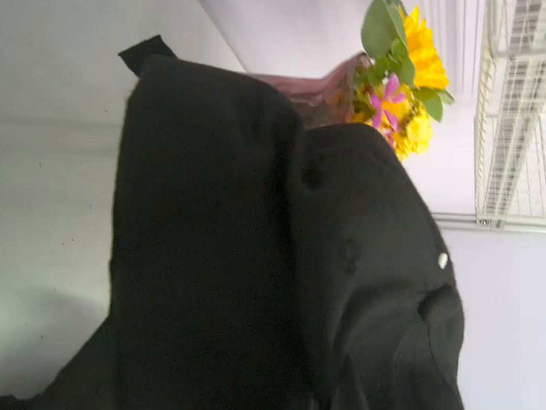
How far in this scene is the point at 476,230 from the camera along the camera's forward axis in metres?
0.818

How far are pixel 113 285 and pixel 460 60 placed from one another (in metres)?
0.478

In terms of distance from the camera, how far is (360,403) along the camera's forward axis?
0.076m

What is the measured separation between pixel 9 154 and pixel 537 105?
1.783ft

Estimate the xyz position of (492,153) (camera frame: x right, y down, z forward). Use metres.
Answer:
(0.366, -0.080, 0.536)

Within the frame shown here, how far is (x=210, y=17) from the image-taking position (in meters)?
0.463

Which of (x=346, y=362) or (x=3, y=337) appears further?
(x=3, y=337)

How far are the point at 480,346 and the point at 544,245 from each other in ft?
0.864

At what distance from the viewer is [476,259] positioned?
798 millimetres

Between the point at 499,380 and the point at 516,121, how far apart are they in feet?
1.764

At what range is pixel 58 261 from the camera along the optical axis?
0.312 meters

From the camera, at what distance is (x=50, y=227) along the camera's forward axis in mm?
305

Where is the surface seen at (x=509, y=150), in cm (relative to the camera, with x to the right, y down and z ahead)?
(37.4, -7.9, 50.3)

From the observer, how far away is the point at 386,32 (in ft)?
0.860

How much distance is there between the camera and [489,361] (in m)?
0.723

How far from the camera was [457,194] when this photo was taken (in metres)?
0.746

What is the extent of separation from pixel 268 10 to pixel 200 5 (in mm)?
81

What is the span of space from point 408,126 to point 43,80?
10.91 inches

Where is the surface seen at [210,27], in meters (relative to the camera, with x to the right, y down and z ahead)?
(-0.075, -0.210, 0.446)
